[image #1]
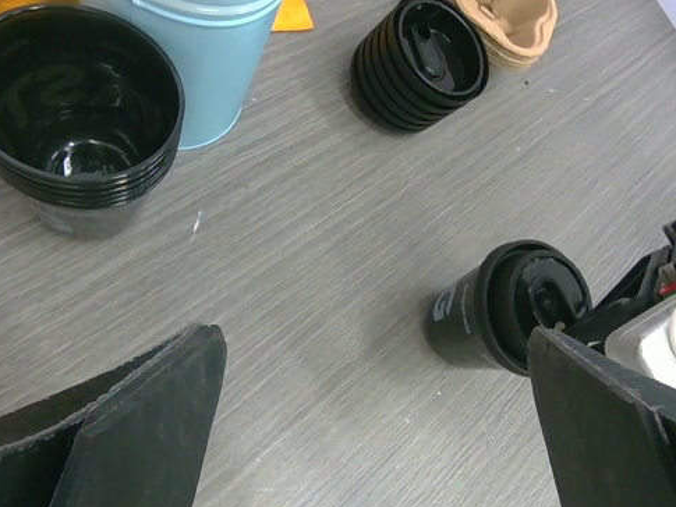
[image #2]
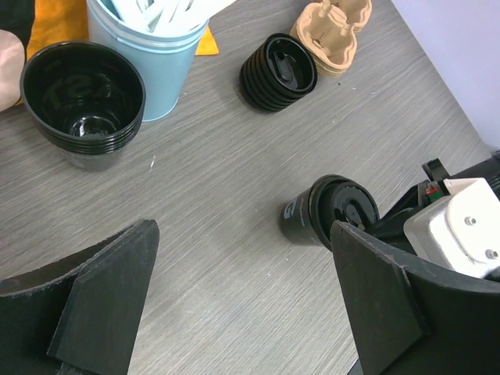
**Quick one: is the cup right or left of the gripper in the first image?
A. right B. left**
B

